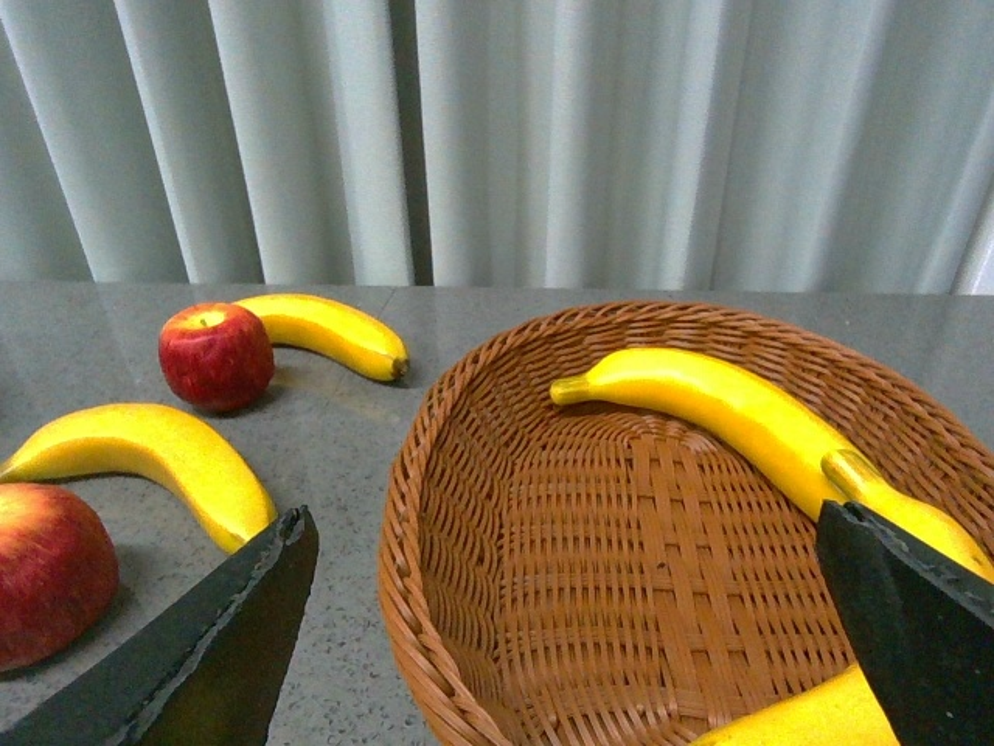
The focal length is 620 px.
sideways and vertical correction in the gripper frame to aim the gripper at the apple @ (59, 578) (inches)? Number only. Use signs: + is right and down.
(-7.1, 4.7)
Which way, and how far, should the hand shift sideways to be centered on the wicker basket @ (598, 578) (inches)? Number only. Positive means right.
1.4
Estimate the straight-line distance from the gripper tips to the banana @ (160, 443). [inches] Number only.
11.6
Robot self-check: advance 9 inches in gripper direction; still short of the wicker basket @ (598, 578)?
No.
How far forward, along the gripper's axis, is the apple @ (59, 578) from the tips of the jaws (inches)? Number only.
3.7
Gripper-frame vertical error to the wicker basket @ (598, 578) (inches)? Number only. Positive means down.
5.7
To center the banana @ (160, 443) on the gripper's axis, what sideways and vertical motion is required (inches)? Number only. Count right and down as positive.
(-7.4, 4.9)
